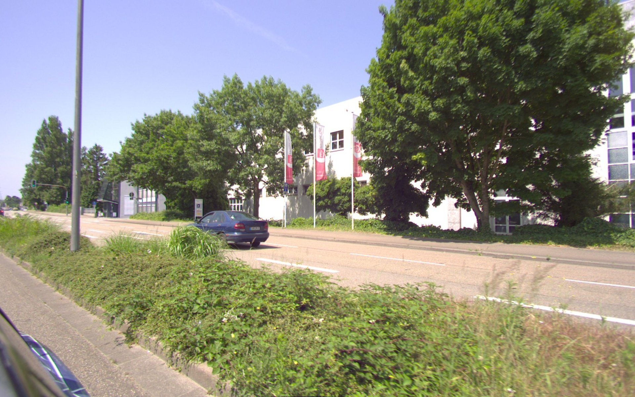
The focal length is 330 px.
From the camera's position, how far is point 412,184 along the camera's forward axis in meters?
21.9

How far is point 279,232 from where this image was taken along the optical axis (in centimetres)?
1139

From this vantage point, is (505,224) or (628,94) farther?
(505,224)

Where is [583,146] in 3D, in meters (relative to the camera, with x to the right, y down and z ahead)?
(9.65, -1.77, 11.74)

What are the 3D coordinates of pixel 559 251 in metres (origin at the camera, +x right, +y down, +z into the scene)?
(8.43, 1.81, 11.27)

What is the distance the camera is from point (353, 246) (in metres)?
13.8

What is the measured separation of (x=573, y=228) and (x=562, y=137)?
4.74m

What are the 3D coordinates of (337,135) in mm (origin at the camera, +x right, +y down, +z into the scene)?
(2686, -6529, 36012)

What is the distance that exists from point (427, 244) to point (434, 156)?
3.58 m

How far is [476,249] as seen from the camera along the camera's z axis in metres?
12.1

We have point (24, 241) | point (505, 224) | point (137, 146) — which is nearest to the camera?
point (24, 241)

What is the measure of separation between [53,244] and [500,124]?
58.4 ft

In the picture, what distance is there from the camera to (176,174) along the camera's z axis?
3669cm

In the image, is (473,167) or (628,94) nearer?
(628,94)

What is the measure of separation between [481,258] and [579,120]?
614 cm

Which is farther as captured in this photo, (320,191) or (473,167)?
(320,191)

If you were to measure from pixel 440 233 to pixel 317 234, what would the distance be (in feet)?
21.3

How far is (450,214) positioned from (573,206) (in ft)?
37.2

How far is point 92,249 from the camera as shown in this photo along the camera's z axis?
27.5ft

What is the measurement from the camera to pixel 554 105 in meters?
11.9

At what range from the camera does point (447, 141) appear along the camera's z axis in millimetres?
17776

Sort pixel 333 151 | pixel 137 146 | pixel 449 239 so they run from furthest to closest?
1. pixel 137 146
2. pixel 333 151
3. pixel 449 239

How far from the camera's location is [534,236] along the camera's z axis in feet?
45.7
